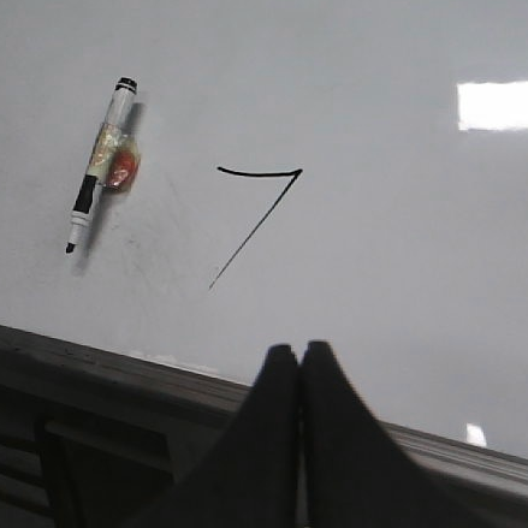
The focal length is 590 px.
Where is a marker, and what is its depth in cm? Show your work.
Position in the image: (119, 107)
Endpoints: (68, 253), (130, 78)
Apparent span = sqrt((130 - 68)**2 + (253 - 78)**2) = 186 px
Real span ~ 13.8 cm
Distance from the camera = focal length * real span / apparent span = 590 * 13.8 / 186 = 43.8 cm
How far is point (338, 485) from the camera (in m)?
0.068
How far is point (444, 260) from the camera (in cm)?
34.0
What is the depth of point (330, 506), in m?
0.065
